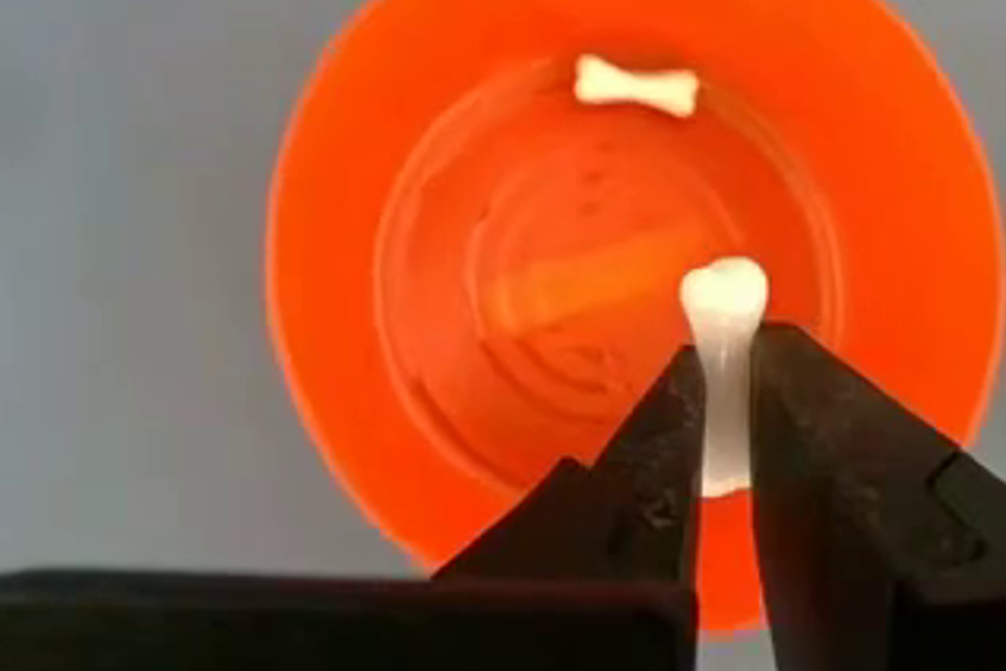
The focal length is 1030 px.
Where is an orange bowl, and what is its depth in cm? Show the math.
Position in the image: (362, 251)
Opposite edges: (268, 287), (970, 124)
Span in the image = √((970 - 268)² + (287 - 124)²) = 721 px
Actual span ≈ 11.7 cm
Distance from the camera = focal length × actual span / span in the image = 1030 × 11.7 / 721 = 16.7 cm
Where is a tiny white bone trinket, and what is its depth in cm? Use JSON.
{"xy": [722, 308], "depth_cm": 10.1}
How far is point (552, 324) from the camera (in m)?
0.20
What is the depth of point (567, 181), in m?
0.21
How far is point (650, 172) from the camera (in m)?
0.21
